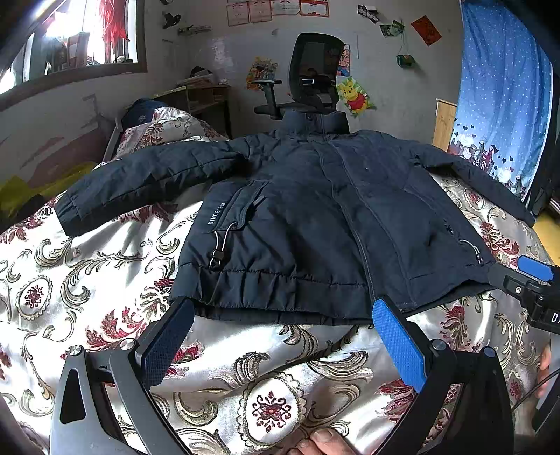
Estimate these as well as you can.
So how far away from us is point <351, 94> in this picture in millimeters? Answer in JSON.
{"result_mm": 1711}
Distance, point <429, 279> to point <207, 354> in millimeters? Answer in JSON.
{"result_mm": 277}
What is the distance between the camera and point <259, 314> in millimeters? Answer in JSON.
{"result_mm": 198}
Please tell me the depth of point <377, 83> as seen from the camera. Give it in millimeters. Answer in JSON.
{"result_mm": 1595}
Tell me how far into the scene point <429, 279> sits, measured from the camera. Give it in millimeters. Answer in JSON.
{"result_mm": 233}
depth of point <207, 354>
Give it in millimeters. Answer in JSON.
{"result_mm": 161}
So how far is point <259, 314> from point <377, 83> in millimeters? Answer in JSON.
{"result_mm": 2350}
